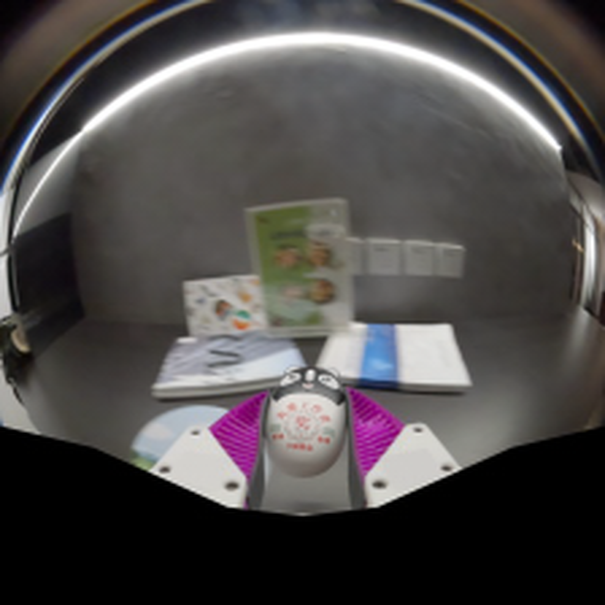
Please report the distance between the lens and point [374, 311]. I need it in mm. 626 mm
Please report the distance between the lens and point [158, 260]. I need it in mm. 612 mm
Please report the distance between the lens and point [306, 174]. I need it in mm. 517 mm
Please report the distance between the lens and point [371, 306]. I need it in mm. 621 mm
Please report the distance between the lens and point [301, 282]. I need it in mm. 533 mm
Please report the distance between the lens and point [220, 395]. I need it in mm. 393 mm
